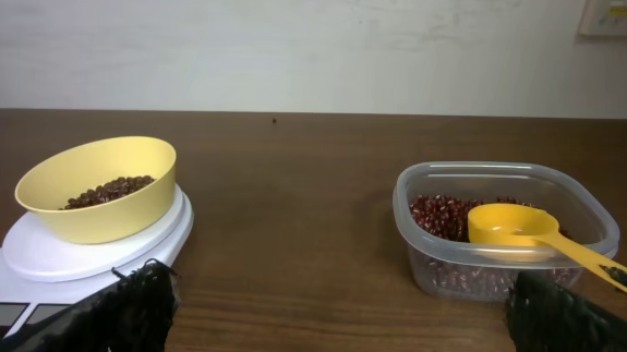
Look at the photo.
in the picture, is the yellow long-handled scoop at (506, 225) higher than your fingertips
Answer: yes
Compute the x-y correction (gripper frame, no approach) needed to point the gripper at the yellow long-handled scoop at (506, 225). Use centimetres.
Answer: right 12.6 centimetres, down 9.4 centimetres
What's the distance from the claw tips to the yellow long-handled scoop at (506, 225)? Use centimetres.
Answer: 22.3 centimetres
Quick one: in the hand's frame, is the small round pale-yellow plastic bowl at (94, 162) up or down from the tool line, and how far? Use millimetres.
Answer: down 79 millimetres
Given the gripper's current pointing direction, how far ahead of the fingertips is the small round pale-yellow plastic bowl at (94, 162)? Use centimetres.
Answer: 23.8 centimetres
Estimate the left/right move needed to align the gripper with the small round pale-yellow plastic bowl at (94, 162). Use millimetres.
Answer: left 249 millimetres
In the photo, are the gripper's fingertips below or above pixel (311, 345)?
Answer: above
